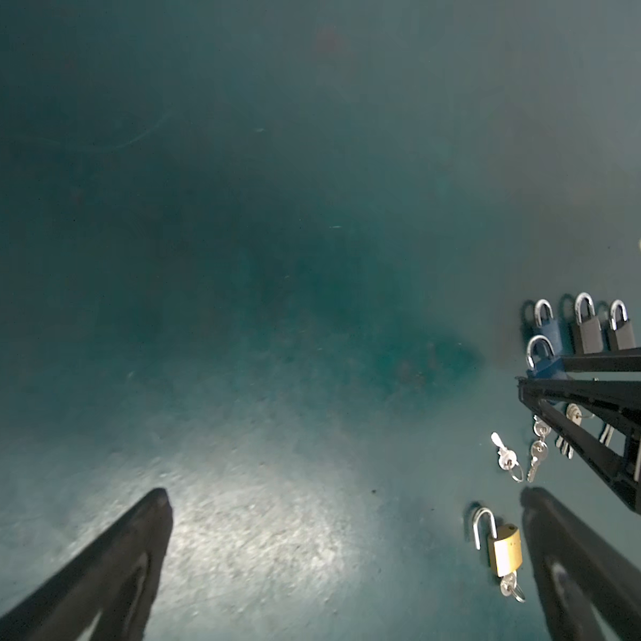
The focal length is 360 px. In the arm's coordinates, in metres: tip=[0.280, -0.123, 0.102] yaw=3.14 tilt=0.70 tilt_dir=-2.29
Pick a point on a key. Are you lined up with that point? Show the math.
Key: at (538, 450)
Where the gripper would land if it went straight down: (245, 424)
Error right in the image: about 0.231 m
Error up in the image: about -0.048 m
Image right, in the arm's axes = (cos(yaw), sin(yaw)) = (cos(3.14), sin(3.14)) = (-1.000, 0.002)
Image up, in the arm's axes = (-sin(yaw), cos(yaw)) = (-0.002, -1.000)
Move = error right * image right + error up * image up = 0.231 * (-1.000, 0.002) + (-0.048) * (-0.002, -1.000) = (-0.231, 0.048) m
Goal = tip + move = (0.280, -0.123) + (-0.231, 0.048) = (0.049, -0.075) m
Distance to move = sqrt((-0.231)^2 + 0.048^2) = 0.236 m
Lined up (within 0.02 m)? 0.236 >= 0.02, so no
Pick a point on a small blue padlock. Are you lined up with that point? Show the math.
Small blue padlock: at (552, 328)
Where the gripper would land if it went straight down: (245, 424)
Error right in the image: about 0.240 m
Error up in the image: about 0.043 m
Image right, in the arm's axes = (cos(yaw), sin(yaw)) = (cos(3.14), sin(3.14)) = (-1.000, 0.002)
Image up, in the arm's axes = (-sin(yaw), cos(yaw)) = (-0.002, -1.000)
Move = error right * image right + error up * image up = 0.240 * (-1.000, 0.002) + 0.043 * (-0.002, -1.000) = (-0.240, -0.043) m
Goal = tip + move = (0.280, -0.123) + (-0.240, -0.043) = (0.040, -0.166) m
Distance to move = sqrt((-0.240)^2 + (-0.043)^2) = 0.244 m
Lined up (within 0.02 m)? 0.244 >= 0.02, so no
